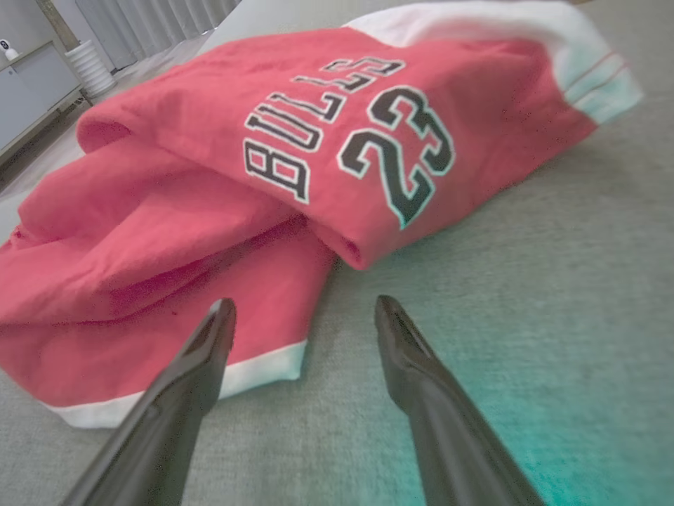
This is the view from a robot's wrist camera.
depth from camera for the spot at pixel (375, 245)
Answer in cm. 9.3
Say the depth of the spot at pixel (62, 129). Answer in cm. 235.1
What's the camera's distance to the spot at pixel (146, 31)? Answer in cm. 321.2
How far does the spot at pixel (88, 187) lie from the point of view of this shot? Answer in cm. 13.8
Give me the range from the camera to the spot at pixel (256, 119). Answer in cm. 10.4
